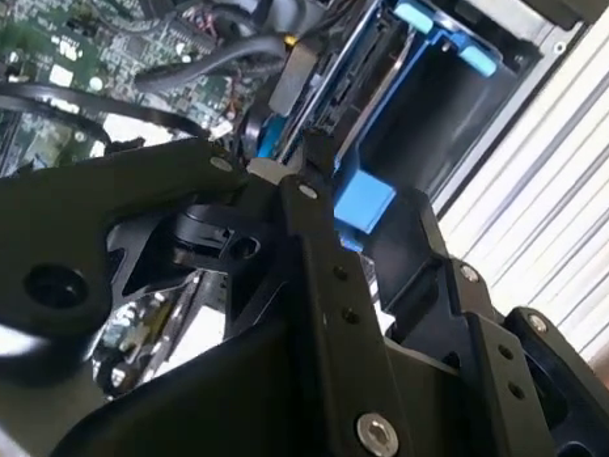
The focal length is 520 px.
Where along the depth axis is the spot at pixel (275,346), counting from the camera?
Answer: 8.0 cm
Where along the depth axis is the spot at pixel (126,224), counting from the camera?
Answer: 8.6 cm
Where along the depth axis is the spot at pixel (240,63), counting from the camera?
Answer: 34.7 cm
Where along the depth axis is the spot at pixel (461,244), counting from the camera?
Answer: 42.7 cm
